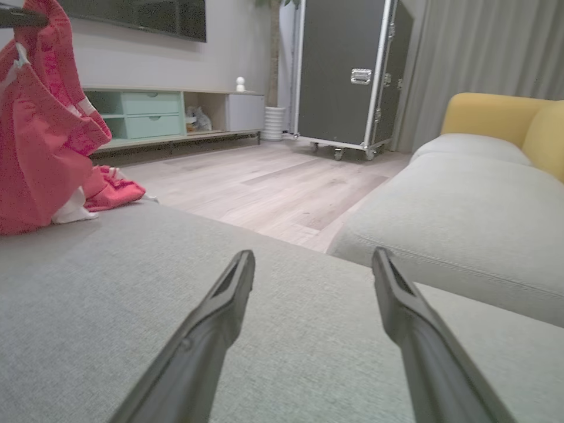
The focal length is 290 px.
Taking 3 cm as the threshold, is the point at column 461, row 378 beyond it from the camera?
yes
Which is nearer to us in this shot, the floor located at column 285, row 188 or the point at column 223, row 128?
the floor located at column 285, row 188
